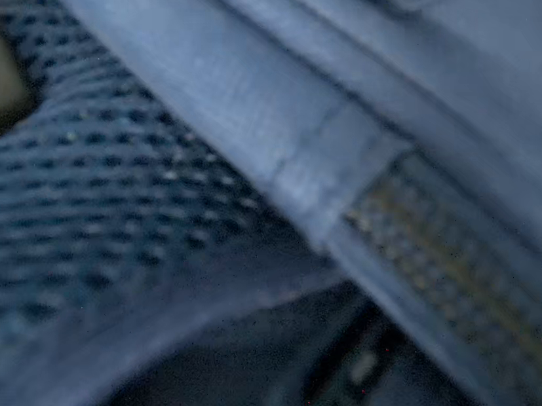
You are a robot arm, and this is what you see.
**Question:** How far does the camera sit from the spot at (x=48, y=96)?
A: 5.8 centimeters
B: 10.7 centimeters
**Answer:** A

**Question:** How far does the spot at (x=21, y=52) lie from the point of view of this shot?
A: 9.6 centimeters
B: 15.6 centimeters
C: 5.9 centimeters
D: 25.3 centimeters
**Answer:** C

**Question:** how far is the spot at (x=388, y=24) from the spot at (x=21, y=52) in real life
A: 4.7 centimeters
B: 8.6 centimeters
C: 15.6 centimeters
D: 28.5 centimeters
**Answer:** A

